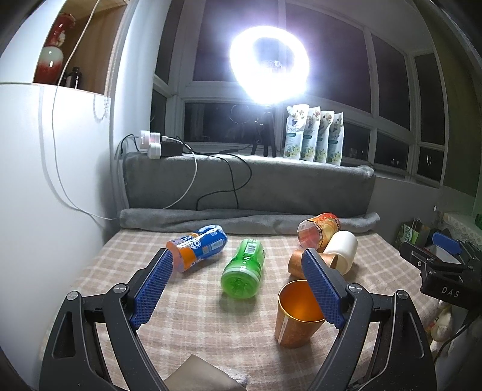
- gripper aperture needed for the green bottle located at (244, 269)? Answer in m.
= 0.060
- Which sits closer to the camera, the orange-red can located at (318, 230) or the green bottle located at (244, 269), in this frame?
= green bottle
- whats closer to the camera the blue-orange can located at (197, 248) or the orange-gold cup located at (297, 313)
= orange-gold cup
